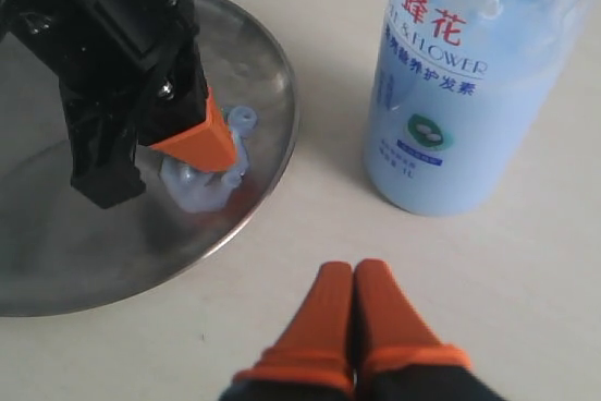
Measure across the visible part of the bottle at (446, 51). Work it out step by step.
Real size ≈ 8.3 cm
Edges: (382, 41), (561, 71)
Size in pixels = √((561 - 382)² + (71 - 41)²) = 181 px
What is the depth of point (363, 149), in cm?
35.8
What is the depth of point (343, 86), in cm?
39.2
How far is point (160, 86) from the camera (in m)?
0.24
